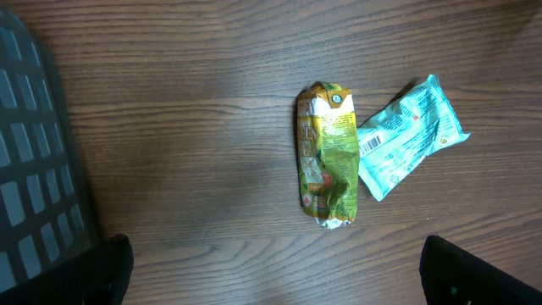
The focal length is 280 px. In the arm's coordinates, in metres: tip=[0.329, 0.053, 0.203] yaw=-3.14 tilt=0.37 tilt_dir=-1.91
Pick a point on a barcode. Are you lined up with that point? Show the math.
Barcode: at (373, 143)
Where the gripper would land: (247, 162)
Error right in the image ≈ 0.134 m
Error up in the image ≈ 0.023 m
Image right, in the arm's axes = (cos(yaw), sin(yaw)) = (cos(-3.14), sin(-3.14)) = (-1.000, -0.002)
Image up, in the arm's axes = (-sin(yaw), cos(yaw)) = (0.002, -1.000)
Move = error right × image right + error up × image up = 0.134 × (-1.000, -0.002) + 0.023 × (0.002, -1.000) = (-0.134, -0.023) m
Goal = tip + move = (0.329, 0.053) + (-0.134, -0.023) = (0.195, 0.030) m
Distance to move = √((-0.134)² + (-0.023)²) = 0.136 m
Lined up (within 0.02 m)? 0.136 ≥ 0.02, so no
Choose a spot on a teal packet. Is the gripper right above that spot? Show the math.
Teal packet: at (415, 128)
Where the gripper would land: (247, 162)
Error right in the image ≈ 0.179 m
Error up in the image ≈ 0.040 m
Image right, in the arm's axes = (cos(yaw), sin(yaw)) = (cos(-3.14), sin(-3.14)) = (-1.000, -0.002)
Image up, in the arm's axes = (-sin(yaw), cos(yaw)) = (0.002, -1.000)
Move = error right × image right + error up × image up = 0.179 × (-1.000, -0.002) + 0.040 × (0.002, -1.000) = (-0.179, -0.040) m
Goal = tip + move = (0.329, 0.053) + (-0.179, -0.040) = (0.150, 0.013) m
Distance to move = √((-0.179)² + (-0.040)²) = 0.183 m
Lined up (within 0.02 m)? 0.183 ≥ 0.02, so no
